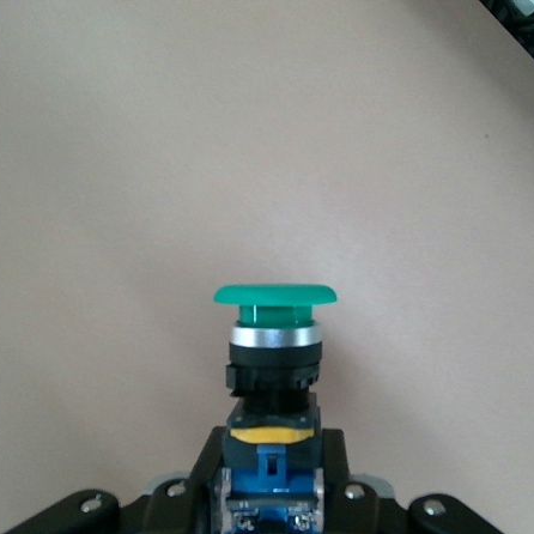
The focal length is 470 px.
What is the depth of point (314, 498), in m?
0.127
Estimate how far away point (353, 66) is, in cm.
34.3
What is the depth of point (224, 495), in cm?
12.9
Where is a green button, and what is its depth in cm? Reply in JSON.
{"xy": [281, 305], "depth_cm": 13.2}
